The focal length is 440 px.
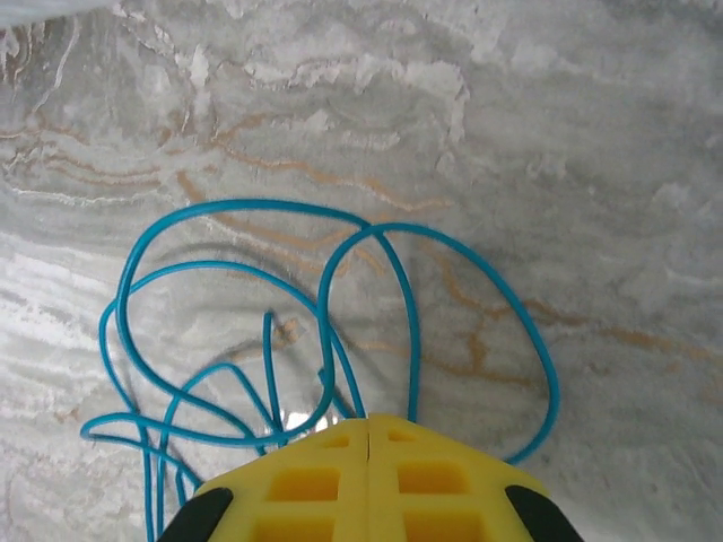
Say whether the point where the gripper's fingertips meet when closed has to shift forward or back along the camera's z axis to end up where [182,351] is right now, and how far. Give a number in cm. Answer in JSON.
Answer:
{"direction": "forward", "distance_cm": 2.9}

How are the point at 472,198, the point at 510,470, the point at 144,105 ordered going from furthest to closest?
1. the point at 144,105
2. the point at 472,198
3. the point at 510,470

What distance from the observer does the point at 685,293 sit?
0.269ft

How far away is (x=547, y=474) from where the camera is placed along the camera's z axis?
0.09 m

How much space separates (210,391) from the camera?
121 mm

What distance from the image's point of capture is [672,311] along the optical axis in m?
0.08

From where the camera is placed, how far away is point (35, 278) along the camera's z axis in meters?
0.14

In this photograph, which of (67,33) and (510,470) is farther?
(67,33)

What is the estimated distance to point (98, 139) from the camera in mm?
123

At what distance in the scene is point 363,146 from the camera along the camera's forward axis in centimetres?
9.9

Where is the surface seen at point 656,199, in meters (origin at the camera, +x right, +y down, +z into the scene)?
(0.055, -0.014, 0.082)

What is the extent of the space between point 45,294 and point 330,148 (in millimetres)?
105

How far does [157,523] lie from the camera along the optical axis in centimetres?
13.3

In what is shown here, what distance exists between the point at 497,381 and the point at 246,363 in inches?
2.48

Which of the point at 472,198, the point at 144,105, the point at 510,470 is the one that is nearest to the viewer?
the point at 510,470

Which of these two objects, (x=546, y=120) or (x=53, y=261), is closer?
(x=546, y=120)

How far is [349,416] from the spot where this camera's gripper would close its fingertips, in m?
0.01

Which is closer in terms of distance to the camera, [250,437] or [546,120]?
[546,120]

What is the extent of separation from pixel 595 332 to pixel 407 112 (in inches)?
2.35

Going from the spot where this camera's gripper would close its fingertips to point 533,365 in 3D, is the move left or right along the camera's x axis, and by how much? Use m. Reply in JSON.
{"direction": "right", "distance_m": 0.035}

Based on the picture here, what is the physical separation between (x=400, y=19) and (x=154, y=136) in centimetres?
7.0

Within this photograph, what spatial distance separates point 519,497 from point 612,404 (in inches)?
1.58

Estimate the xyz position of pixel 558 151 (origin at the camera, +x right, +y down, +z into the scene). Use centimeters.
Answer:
(3.8, -2.3, 8.6)

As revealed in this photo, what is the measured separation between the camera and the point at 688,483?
0.09m

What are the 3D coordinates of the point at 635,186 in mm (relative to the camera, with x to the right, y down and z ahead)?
(51, -16, 82)

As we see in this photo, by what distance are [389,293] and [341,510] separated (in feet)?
0.17

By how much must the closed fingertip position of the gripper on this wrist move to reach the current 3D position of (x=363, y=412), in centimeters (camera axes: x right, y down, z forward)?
(-0.1, -0.1, 1.3)
